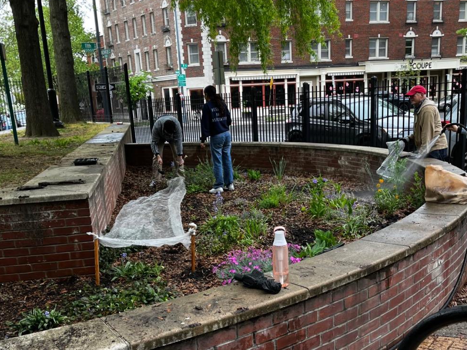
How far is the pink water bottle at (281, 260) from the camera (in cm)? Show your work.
Opposite edges: (282, 226), (282, 287)
Real size ≈ 37.4 cm
Size in pixels = 287 − 226 = 61 px
Focal length ≈ 420 px
Depth = focal length × real size ÷ size in pixels = 420 × 37.4 ÷ 61 = 257.5 cm
